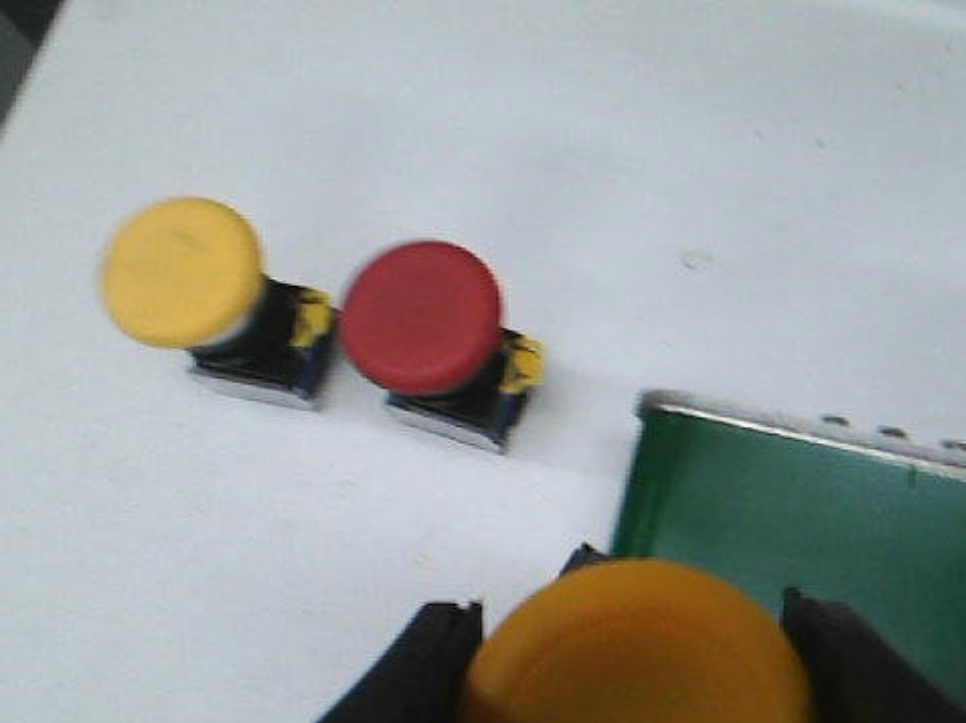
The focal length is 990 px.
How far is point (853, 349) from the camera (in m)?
0.302
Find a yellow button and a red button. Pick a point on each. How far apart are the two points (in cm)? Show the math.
Yellow button: pixel (183, 264), depth ≈ 23.9 cm
Red button: pixel (420, 308), depth ≈ 23.5 cm
Difference in the image plane ≈ 5.8 cm
Depth difference = 23.9 − 23.5 = 0.4 cm
Total distance = √(difference in the image plane² + depth difference²) = √(5.8² + 0.4²) = 5.8 cm
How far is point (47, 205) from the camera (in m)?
0.324
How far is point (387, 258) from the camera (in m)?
0.238
